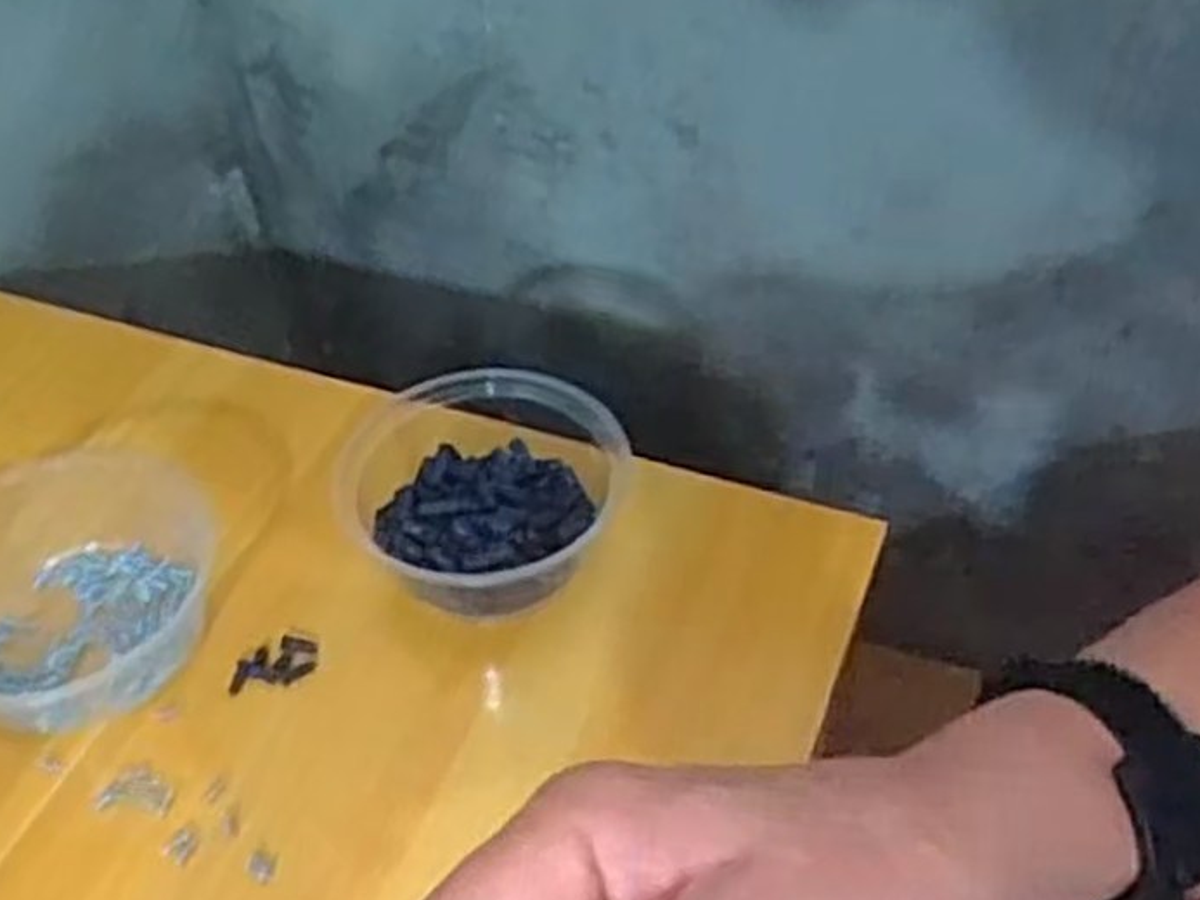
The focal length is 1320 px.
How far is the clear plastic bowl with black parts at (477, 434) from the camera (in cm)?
63.3
